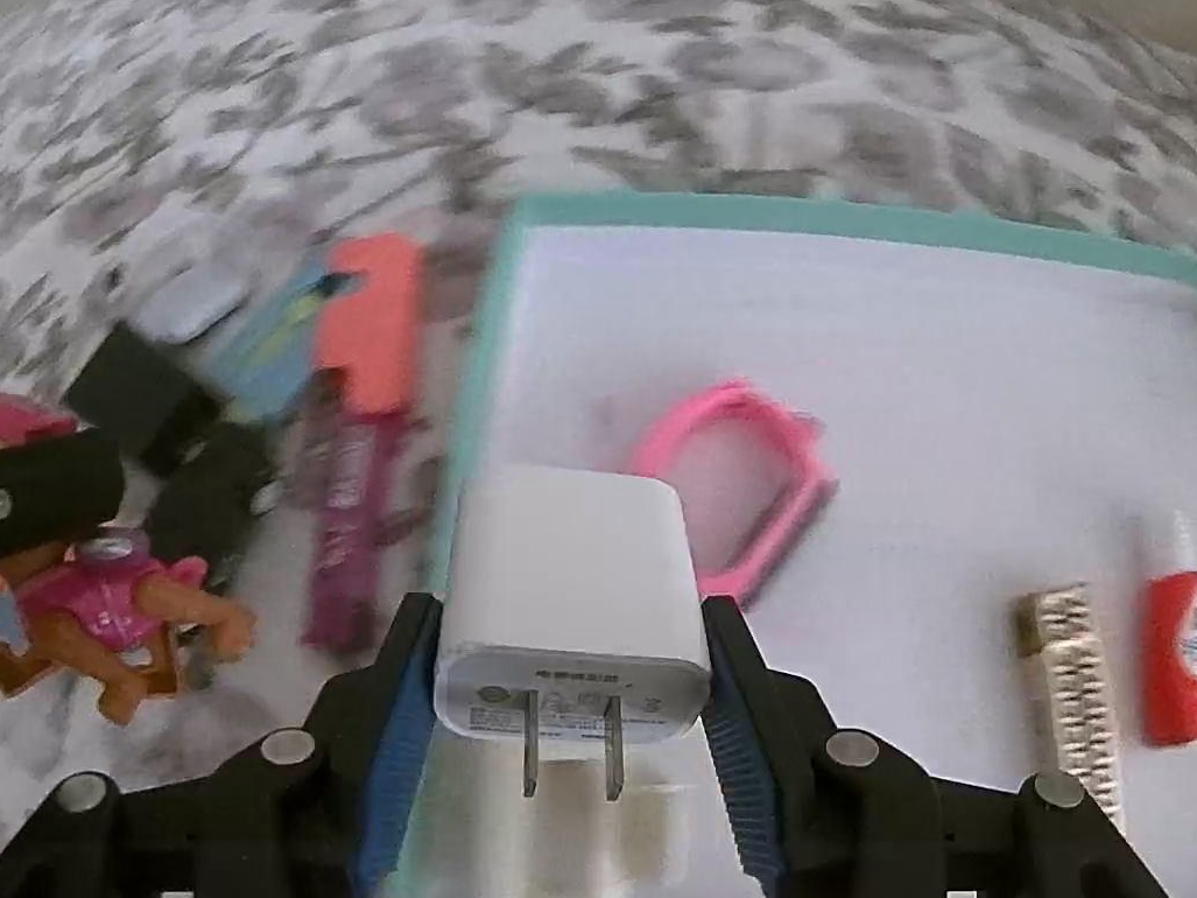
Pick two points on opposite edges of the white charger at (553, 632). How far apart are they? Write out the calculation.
Physical span ≈ 3.9 cm
Opposite edges: (442, 620), (705, 649)
Span in pixels = √((705 - 442)² + (649 - 620)²) = 265 px
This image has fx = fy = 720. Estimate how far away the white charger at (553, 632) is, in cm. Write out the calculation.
Distance = focal length · physical span / span in pixels = 720 · 3.9 / 265 = 10.6 cm
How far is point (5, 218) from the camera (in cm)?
32.7
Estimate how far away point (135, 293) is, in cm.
27.3
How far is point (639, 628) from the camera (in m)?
0.10
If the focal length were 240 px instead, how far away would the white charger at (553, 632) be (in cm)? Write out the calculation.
Distance = focal length · physical span / span in pixels = 240 · 3.9 / 265 = 3.5 cm
